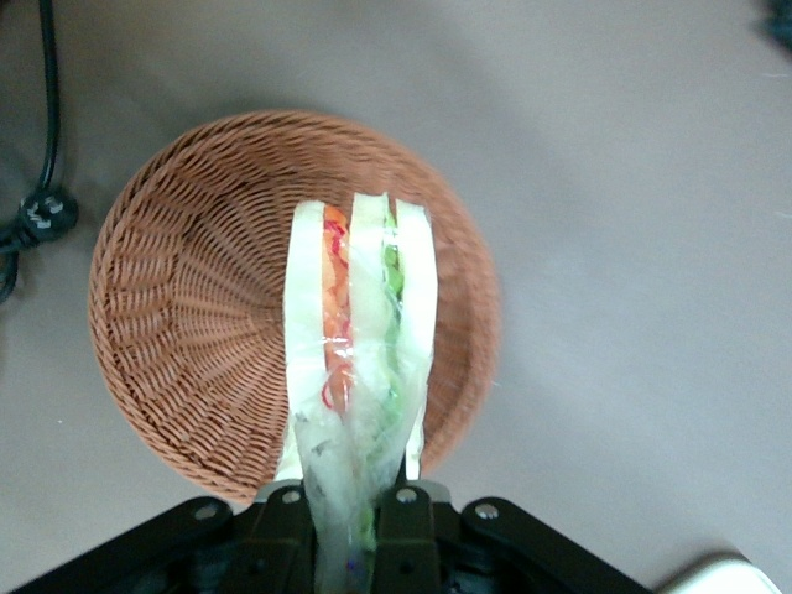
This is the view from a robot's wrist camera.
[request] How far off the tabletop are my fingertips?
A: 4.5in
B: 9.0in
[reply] B
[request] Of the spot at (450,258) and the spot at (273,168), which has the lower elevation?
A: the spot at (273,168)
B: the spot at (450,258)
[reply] A
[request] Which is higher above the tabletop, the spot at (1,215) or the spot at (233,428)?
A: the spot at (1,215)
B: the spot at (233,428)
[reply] B
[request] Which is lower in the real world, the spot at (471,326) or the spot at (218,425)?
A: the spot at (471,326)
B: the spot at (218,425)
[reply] B
